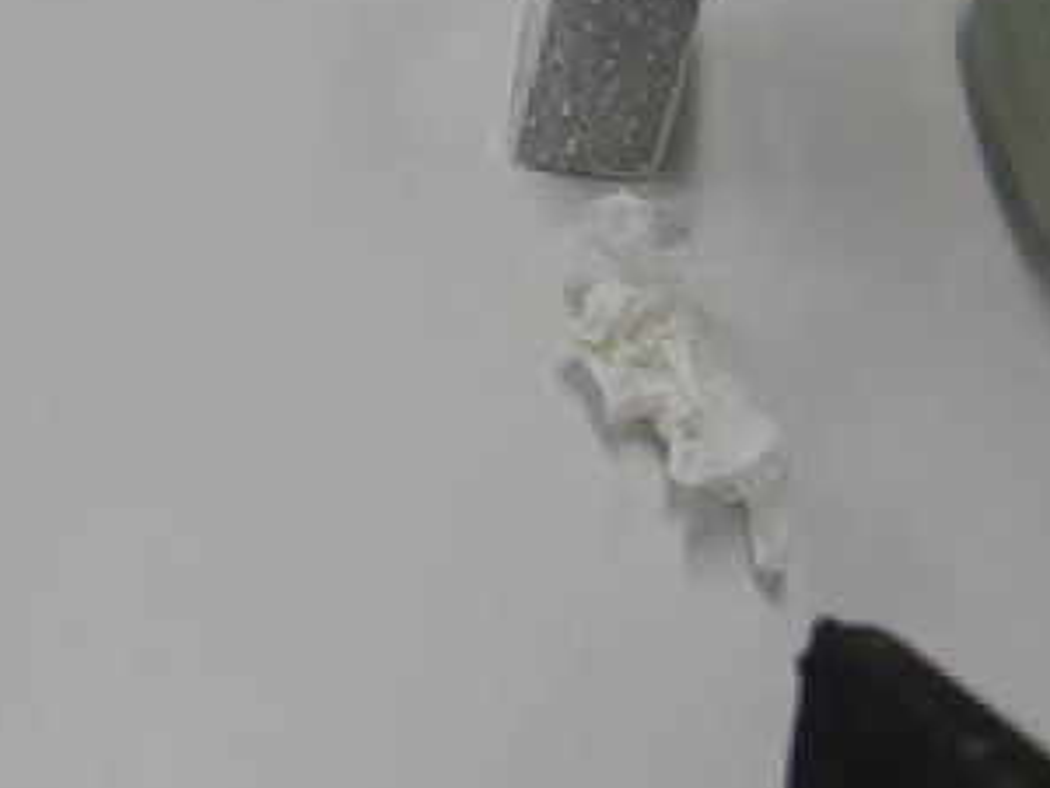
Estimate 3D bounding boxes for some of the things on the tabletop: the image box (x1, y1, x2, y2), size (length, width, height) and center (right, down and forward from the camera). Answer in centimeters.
- crumpled white tissue: [567, 189, 791, 578]; [8.9, 3.0, 4.0]; [3.4, -0.1, 41.6] cm

